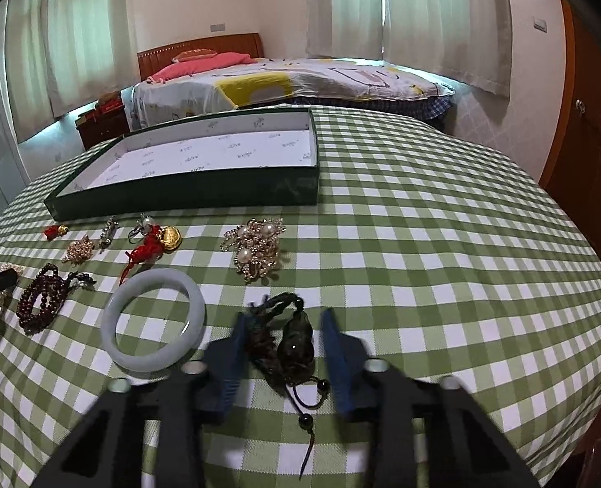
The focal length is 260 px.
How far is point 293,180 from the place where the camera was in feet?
0.618

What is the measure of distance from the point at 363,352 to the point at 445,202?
0.636 ft

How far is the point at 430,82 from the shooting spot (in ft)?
3.701

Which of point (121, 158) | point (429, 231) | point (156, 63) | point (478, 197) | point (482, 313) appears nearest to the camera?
point (482, 313)

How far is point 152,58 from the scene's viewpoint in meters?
1.608

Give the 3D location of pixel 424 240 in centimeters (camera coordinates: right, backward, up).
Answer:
(9.3, -17.5, 0.4)

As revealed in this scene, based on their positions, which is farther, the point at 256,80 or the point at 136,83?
the point at 136,83

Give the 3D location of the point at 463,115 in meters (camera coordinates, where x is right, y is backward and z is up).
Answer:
(1.029, -1.197, 0.813)

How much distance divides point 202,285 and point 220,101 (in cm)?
56.1

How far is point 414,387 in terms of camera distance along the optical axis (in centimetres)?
6.4

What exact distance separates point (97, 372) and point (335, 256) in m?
0.165

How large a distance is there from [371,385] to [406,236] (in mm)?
131

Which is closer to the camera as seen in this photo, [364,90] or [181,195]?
[181,195]

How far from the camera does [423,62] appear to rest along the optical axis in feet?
3.717

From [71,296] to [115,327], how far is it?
0.064m

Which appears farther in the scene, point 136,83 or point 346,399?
point 136,83

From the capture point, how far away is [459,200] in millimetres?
222

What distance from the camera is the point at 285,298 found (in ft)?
0.423

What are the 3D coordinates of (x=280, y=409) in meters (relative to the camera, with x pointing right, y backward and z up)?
(-0.008, -0.092, -0.070)

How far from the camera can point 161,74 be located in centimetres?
156.0

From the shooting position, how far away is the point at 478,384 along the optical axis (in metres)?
0.093

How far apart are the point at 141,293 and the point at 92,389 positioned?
0.236 feet

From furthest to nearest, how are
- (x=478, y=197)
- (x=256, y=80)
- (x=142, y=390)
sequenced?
(x=256, y=80) > (x=478, y=197) > (x=142, y=390)
